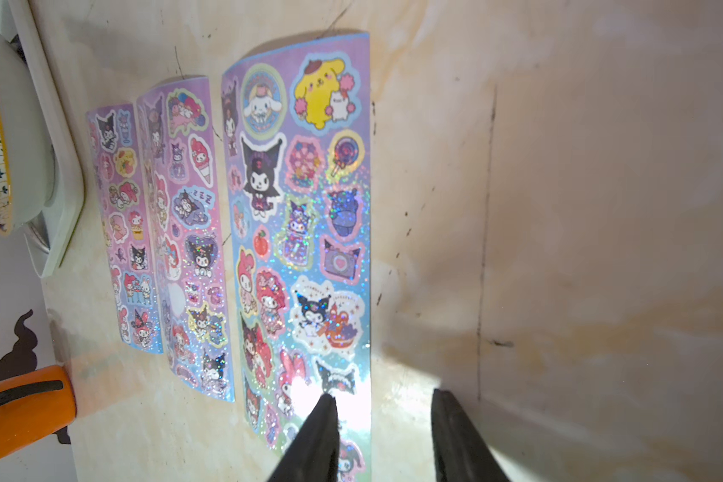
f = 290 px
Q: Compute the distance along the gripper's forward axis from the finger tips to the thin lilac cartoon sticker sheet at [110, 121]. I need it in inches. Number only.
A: 6
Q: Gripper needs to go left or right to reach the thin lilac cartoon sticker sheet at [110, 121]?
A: left
